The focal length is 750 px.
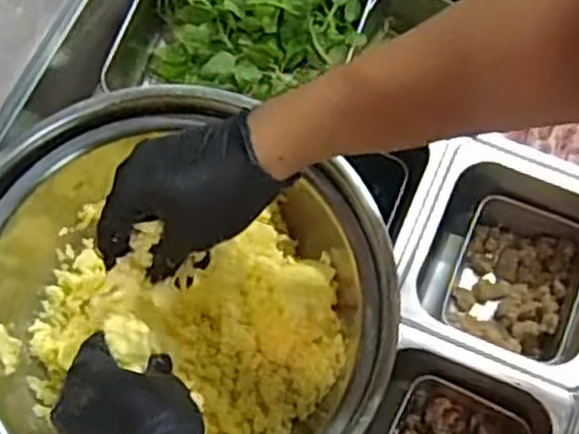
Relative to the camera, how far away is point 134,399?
405mm

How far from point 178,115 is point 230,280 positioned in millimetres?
128

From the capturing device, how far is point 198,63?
2.235ft

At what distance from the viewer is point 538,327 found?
0.671 metres

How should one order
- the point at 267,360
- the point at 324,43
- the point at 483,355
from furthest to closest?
the point at 324,43 → the point at 483,355 → the point at 267,360

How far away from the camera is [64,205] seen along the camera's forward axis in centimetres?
63.3

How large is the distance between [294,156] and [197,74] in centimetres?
28.3

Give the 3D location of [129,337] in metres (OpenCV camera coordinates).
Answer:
(-0.101, 0.076, 0.467)

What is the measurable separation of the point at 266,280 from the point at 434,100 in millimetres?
198

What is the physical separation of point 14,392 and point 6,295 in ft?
0.307

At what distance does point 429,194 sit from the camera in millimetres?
624

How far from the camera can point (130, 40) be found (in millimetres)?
687

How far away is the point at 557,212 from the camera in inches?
26.85

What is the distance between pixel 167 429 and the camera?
0.392 metres

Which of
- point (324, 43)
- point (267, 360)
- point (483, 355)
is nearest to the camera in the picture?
point (267, 360)

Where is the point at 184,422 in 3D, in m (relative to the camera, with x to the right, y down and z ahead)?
(-0.056, 0.110, 0.397)

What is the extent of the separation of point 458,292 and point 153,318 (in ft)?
1.059

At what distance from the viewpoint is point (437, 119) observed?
16.29 inches

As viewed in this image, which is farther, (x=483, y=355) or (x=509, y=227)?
(x=509, y=227)

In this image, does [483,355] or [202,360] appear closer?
[202,360]

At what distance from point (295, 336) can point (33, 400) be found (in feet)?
0.636

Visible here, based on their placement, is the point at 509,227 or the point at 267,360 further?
the point at 509,227

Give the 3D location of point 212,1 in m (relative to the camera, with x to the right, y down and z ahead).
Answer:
(-0.070, -0.193, 0.680)
